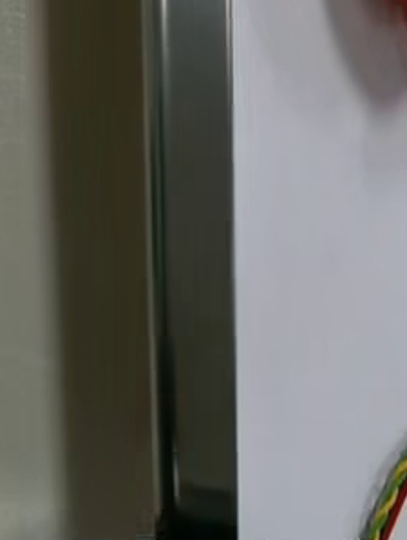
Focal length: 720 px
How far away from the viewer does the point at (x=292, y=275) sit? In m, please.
The depth is 0.135 m.
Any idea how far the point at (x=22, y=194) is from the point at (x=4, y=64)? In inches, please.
Estimated: 0.8 in.
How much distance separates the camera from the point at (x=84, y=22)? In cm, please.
It's 10.7 cm away.
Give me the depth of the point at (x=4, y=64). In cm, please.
10.3 cm.
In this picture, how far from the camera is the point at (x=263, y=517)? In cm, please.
Depth: 14.2 cm.
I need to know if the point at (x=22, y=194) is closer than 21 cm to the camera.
yes
